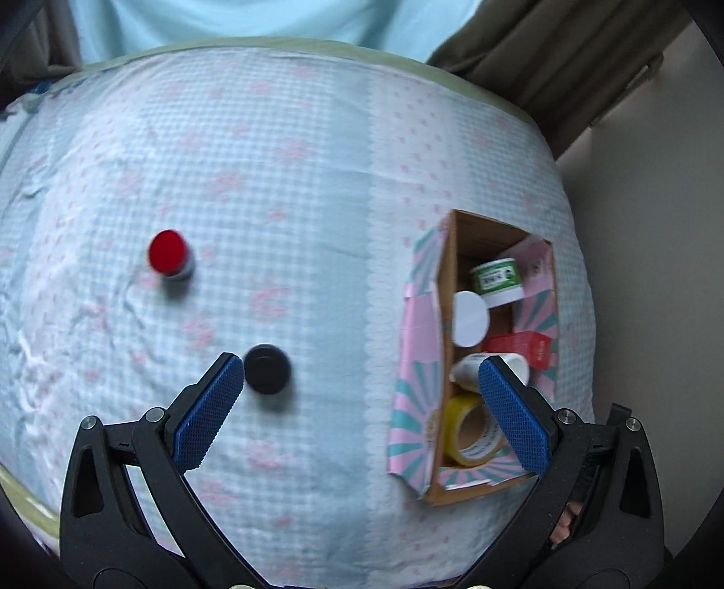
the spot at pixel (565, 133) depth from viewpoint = 614 mm.
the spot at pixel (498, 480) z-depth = 239 mm.
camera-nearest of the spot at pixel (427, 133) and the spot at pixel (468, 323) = The spot at pixel (468, 323).
